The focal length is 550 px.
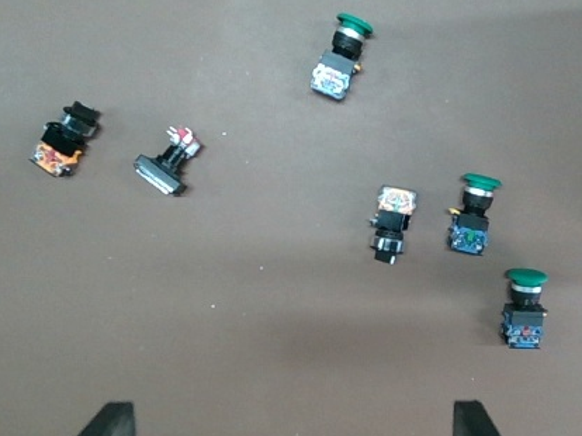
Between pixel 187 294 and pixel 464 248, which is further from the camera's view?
pixel 187 294

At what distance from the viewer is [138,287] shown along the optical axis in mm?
599

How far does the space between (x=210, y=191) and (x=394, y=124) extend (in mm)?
204

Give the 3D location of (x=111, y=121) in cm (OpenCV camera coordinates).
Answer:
(-18.6, -10.1, 58.2)

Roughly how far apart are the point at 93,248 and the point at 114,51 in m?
0.208

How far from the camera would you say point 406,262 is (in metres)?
0.568

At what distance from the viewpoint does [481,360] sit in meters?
0.572

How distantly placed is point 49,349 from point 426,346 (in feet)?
1.357

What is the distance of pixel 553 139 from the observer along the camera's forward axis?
54.0 cm

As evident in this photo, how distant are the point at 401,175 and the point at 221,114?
0.645 ft

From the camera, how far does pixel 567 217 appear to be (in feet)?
1.795

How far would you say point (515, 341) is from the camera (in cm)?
54.1

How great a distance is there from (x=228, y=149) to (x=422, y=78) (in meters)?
0.213

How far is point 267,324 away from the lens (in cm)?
59.0

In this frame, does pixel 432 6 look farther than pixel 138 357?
No

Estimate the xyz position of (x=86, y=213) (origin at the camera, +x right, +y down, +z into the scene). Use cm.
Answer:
(-21.7, -0.5, 59.5)

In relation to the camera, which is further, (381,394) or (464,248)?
(381,394)

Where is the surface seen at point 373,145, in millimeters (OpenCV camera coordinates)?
(86, -75, 559)

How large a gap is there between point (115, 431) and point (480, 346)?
1.652ft

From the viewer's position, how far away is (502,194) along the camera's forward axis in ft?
1.808

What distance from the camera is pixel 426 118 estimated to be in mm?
551
